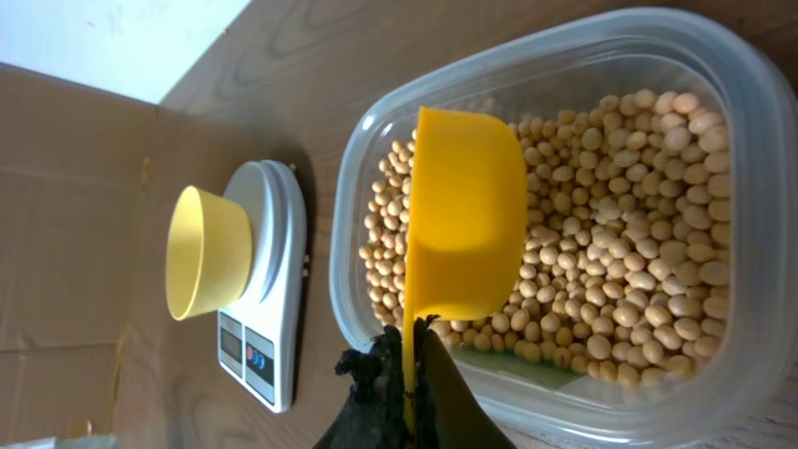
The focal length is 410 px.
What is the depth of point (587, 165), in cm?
13.8
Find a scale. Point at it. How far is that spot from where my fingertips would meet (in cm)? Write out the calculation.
Where the fingertips would meet: pixel (394, 370), depth ≈ 9.5 cm
Scale: pixel (256, 338), depth ≈ 37.0 cm
Forward = object depth - fingertip depth = 37.0 - 9.5 = 27.5 cm
Right of the fingertips ≈ -12.7 cm
Down from the fingertips ≈ 7.2 cm
Distance = √(forward² + right² + down²) = √(27.5² + (-12.7)² + 7.2²) = 31.1 cm
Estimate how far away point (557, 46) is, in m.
0.123
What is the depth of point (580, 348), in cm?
13.3
